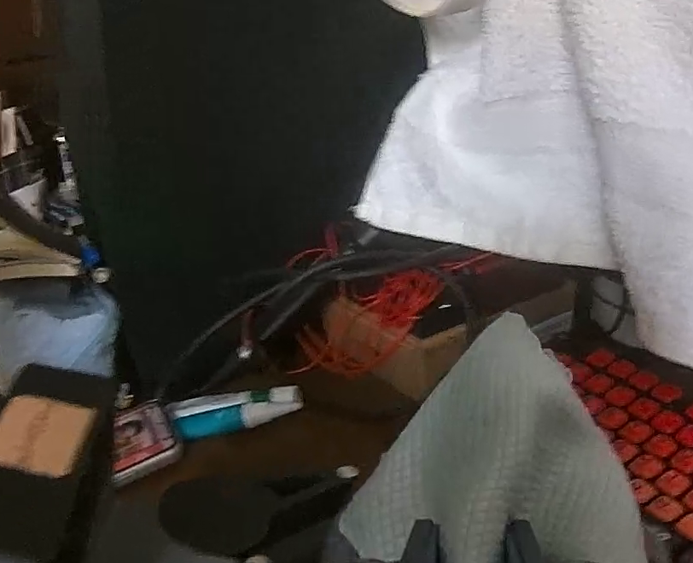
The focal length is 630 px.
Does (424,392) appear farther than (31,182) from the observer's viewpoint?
No

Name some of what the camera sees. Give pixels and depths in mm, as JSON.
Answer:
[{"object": "toothpaste tube", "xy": [238, 413], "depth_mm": 434}, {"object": "black tower", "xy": [238, 114], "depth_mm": 442}]

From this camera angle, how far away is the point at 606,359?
1.293 ft

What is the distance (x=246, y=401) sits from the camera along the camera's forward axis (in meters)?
0.439

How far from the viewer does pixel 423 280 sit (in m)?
0.431

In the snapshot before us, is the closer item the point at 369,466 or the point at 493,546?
the point at 493,546

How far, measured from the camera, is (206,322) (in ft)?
1.584

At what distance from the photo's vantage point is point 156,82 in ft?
1.348

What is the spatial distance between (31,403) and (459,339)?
1.063 feet

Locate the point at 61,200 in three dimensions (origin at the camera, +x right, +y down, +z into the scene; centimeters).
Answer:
(-65.9, -20.5, 135.7)

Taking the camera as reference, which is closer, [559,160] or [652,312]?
[652,312]

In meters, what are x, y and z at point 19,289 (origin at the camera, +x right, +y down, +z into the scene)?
(-0.257, -0.004, 0.450)

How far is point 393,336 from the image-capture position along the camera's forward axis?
0.439 meters

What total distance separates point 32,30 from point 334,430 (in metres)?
1.663

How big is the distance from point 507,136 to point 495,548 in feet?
1.163

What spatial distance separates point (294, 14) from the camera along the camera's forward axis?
0.436 metres

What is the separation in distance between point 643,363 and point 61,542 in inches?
14.93

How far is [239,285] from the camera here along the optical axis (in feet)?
1.588
